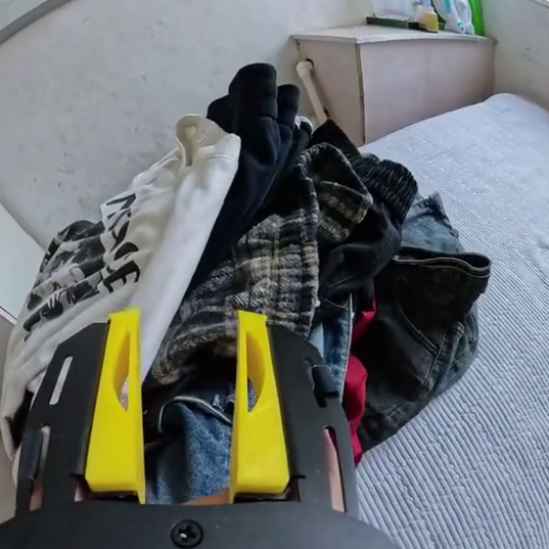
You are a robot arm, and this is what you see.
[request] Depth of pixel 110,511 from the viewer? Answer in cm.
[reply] Pixel 110,511 sits about 3.6cm away.
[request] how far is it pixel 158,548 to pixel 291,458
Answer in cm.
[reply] I'd say 3.8cm.
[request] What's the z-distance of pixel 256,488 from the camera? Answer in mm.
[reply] That's 55mm.
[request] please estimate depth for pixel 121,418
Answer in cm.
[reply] 6.0cm, roughly.
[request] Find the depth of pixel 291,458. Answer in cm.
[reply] I'd estimate 6.3cm.
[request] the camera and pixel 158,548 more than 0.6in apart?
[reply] Yes
